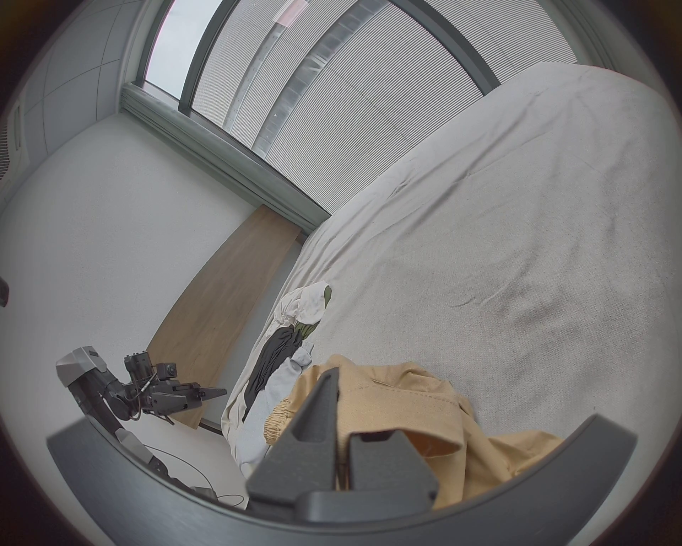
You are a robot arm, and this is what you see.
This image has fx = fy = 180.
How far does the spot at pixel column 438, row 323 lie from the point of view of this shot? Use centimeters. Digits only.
23

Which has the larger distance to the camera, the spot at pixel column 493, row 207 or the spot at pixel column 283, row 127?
spot at pixel column 283, row 127

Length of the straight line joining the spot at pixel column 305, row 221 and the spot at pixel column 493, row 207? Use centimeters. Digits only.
132

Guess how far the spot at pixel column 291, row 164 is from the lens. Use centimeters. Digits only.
122

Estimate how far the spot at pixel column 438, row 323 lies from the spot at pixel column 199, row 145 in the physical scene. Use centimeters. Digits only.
175

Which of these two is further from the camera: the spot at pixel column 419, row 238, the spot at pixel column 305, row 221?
spot at pixel column 305, row 221

